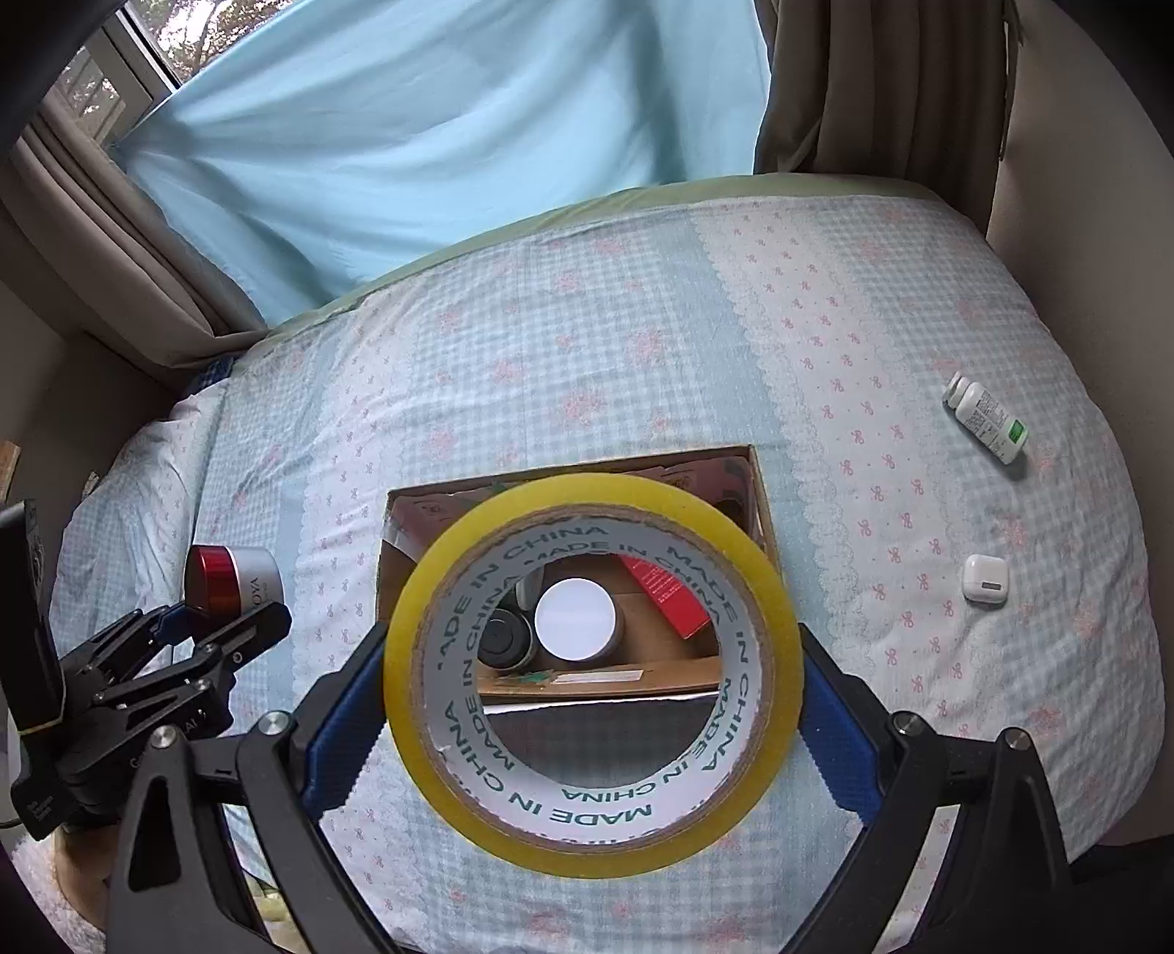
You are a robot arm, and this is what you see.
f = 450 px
Query: Figure out whether the yellow tape roll located at <588, 837> or the checked bedspread located at <661, 331> is nearer the camera.
A: the checked bedspread
B: the yellow tape roll
Result: B
Query: Distance from the yellow tape roll located at <588, 837> to the checked bedspread located at <661, 331>?
A: 1612 mm
B: 497 mm
C: 895 mm
Result: B
Query: Tell me if the white-lidded jar located at <577, 618> would slide into a 40 mm opening without touching the sides.
A: Yes
B: No
Result: B
Query: For this image, determine the depth of the white-lidded jar located at <577, 618>.
A: 166 mm
B: 360 mm
C: 780 mm
Result: B
Query: Length of the straight line joining the box located at <760, 500> and the white-lidded jar located at <577, 618>?
A: 173 mm
B: 93 mm
Result: A
